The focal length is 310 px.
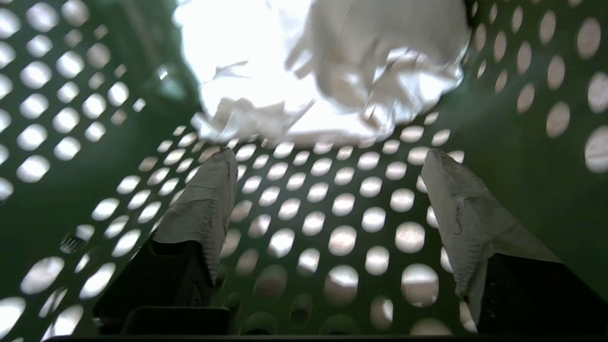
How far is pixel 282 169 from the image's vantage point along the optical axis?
0.260m

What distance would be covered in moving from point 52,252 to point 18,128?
9.5cm

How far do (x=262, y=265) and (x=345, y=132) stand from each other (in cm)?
13.4

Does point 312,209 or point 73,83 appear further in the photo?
point 73,83

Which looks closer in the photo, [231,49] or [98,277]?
[98,277]

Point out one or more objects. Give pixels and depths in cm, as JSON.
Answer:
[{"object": "white garment", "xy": [332, 71], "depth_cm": 25.9}, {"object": "perforated basket floor", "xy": [332, 208], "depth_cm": 21.7}]

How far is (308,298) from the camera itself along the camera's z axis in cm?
17.0

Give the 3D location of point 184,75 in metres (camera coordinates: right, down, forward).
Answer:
(-0.121, -0.096, 0.309)

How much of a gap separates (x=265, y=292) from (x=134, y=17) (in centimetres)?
26.1

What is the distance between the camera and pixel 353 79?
26.1 centimetres

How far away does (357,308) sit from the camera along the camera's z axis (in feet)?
0.523

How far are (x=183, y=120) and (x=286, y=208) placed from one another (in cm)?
17.1

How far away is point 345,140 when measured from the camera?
0.888 feet

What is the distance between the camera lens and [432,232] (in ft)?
0.597

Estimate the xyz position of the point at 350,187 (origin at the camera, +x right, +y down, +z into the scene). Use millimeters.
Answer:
(34, 12, 228)

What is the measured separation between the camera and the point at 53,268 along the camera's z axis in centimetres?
21.0

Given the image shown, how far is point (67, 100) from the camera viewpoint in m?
0.256
